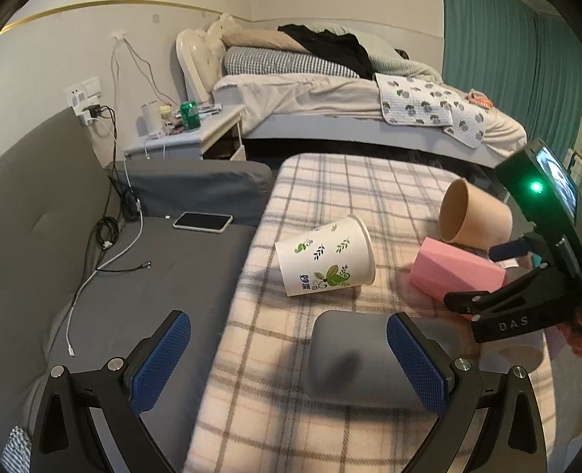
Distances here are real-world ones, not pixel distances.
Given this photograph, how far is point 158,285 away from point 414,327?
21.35 inches

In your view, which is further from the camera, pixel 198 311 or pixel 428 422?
pixel 198 311

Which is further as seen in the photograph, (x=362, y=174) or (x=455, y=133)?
(x=455, y=133)

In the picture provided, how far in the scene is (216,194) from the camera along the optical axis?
616 mm

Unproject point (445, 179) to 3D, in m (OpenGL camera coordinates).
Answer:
(0.320, 0.121, -0.412)

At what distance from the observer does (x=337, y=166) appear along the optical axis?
1.438 ft

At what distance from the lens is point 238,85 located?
3.570 ft

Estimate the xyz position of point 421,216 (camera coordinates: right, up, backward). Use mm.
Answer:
(198, 32, -326)

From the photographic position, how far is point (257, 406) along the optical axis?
0.156 meters

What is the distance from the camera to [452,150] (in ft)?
3.580

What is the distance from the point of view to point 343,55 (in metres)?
1.079

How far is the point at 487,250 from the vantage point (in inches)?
9.99

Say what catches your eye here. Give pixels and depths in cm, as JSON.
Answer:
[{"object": "grey sofa", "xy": [141, 275], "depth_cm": 50.6}, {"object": "plaid-covered table", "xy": [336, 189], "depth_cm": 37.8}, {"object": "pink faceted cup", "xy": [453, 273], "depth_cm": 18.8}, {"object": "phone", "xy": [203, 222], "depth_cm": 62.9}, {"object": "white leaf-print cup", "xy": [324, 261], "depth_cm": 20.1}, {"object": "tan cup", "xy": [474, 216], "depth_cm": 22.5}]

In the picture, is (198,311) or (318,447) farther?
(198,311)

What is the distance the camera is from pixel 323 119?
44.87 inches

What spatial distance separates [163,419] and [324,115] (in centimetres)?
132.3

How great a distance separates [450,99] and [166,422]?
1.692 metres

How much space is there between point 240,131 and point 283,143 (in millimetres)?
302
